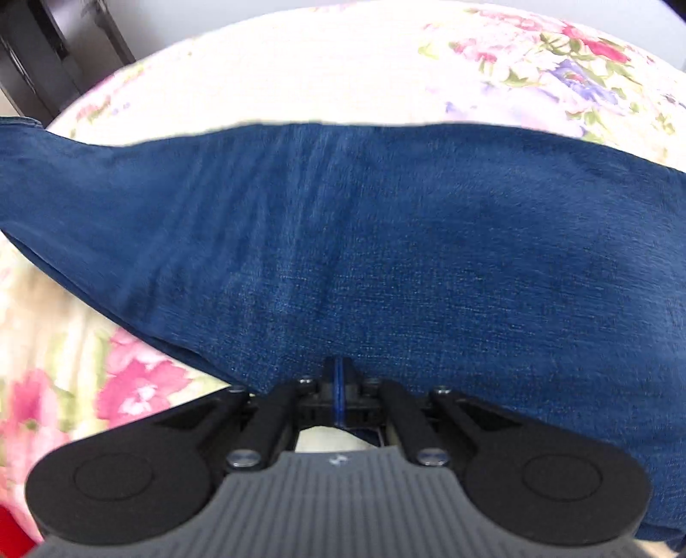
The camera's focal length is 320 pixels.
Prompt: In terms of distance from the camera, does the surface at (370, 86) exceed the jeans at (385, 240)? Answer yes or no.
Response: Yes

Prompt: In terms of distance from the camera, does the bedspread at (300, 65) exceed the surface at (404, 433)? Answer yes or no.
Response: Yes

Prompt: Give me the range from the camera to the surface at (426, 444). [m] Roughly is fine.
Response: 0.06 m or so.

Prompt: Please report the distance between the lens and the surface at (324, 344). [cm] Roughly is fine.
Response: Its depth is about 15 cm.

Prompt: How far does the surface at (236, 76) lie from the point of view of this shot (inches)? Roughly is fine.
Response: Maybe 13 in.

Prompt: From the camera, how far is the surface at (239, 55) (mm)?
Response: I'd say 362 mm.

